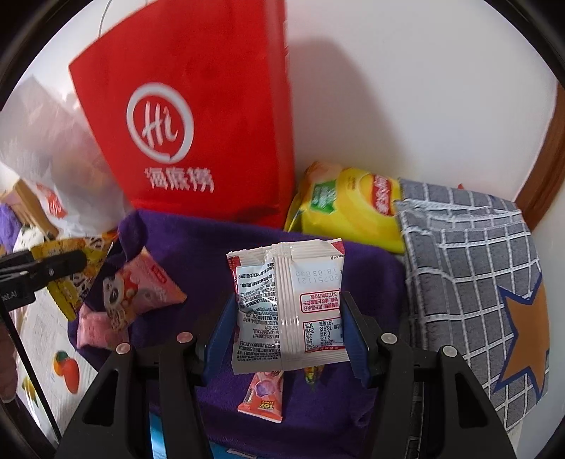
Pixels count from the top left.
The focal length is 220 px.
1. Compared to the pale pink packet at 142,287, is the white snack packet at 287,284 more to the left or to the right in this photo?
Right
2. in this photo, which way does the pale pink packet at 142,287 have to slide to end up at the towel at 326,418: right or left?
Right
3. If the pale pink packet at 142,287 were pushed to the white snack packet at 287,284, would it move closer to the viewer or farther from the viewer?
Closer
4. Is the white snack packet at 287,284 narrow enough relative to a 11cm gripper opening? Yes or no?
Yes
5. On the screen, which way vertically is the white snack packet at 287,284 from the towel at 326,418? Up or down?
Up
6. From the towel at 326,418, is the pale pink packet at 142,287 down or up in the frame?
Up
